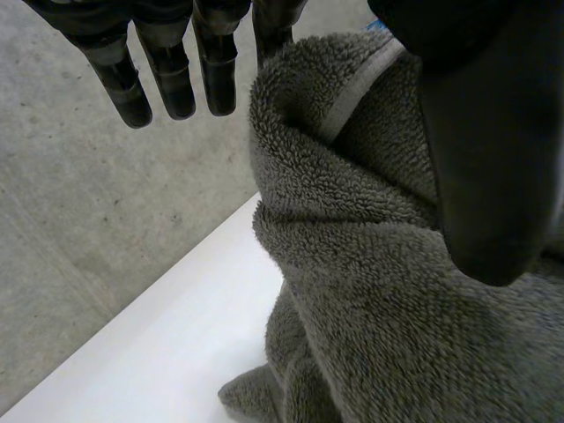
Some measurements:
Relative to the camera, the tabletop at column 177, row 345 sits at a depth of 0.432 meters.
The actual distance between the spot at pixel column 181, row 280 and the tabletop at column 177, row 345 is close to 0.193 meters.
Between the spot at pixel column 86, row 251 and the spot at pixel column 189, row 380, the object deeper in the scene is the spot at pixel column 86, row 251.
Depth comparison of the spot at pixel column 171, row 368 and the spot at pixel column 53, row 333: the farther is the spot at pixel column 53, row 333.
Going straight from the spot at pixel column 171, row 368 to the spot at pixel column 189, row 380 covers 0.047 meters.
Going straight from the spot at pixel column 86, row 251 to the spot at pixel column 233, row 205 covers 0.326 meters.
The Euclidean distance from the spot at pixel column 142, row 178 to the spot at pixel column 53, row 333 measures 0.313 meters.
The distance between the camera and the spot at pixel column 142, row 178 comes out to 0.692 meters.
